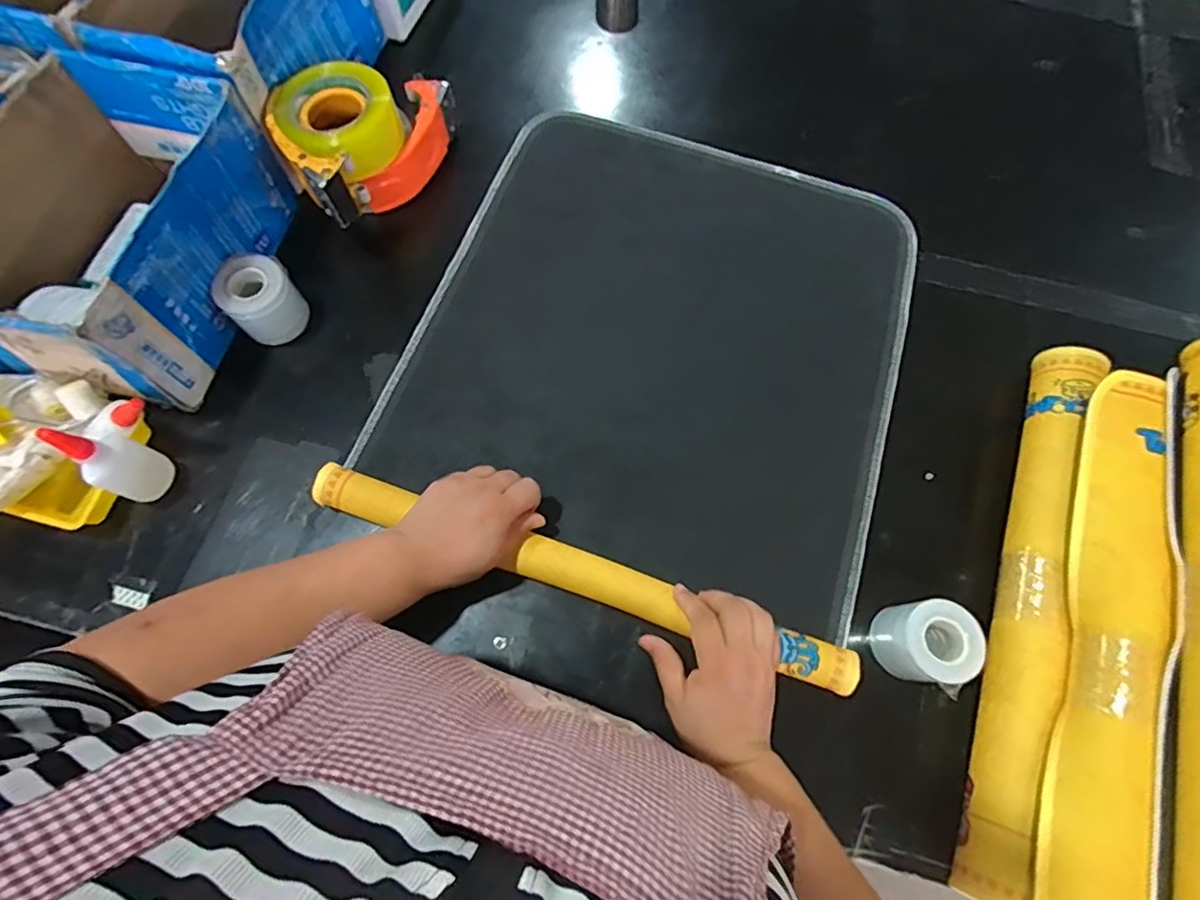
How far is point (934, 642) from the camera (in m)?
0.466
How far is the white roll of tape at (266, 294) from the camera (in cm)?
59.0
